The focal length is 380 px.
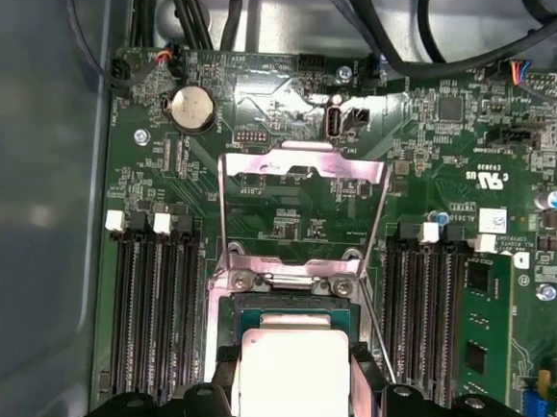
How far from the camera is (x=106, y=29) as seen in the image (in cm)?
17.3

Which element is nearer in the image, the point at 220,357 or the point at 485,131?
the point at 220,357

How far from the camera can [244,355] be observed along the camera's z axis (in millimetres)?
145

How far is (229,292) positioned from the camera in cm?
17.5

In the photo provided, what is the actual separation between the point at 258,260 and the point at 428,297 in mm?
80

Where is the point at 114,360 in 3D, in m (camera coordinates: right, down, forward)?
(-0.075, 0.070, 0.174)

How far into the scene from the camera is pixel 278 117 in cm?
18.1

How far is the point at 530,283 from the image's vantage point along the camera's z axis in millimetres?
181

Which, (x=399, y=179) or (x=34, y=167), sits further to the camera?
(x=399, y=179)

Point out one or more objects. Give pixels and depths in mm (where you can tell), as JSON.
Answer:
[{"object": "coin cell battery", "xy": [190, 109], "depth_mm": 174}, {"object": "cpu cover", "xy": [300, 159]}, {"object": "silver hinge bracket", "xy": [294, 276], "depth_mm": 171}, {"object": "green motherboard", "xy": [284, 221], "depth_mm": 180}]

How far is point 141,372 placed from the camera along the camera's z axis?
174mm

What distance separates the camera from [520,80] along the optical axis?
0.546 feet

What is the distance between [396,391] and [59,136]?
14.5 centimetres

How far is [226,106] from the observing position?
0.181 m

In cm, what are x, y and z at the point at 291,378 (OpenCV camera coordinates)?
(0.5, 6.4, 14.5)

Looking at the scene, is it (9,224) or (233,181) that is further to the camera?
(233,181)

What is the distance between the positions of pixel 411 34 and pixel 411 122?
0.052 metres

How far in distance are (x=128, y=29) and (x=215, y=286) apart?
0.452ft
